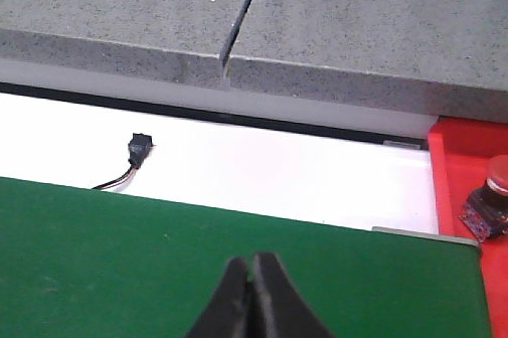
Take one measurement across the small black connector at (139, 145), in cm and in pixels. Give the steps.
Physical span ≈ 3.4 cm
Opposite edges: (131, 163), (145, 135)
Span in the image = √((145 − 131)² + (163 − 135)²) = 31 px
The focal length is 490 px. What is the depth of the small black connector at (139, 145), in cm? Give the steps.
Distance = focal length × physical span ÷ span in the image = 490 × 3.4 ÷ 31 = 53.7 cm
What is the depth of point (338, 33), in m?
0.516
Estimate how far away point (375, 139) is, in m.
0.541
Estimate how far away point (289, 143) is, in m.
0.536
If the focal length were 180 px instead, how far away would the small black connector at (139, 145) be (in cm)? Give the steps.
Distance = focal length × physical span ÷ span in the image = 180 × 3.4 ÷ 31 = 19.7 cm
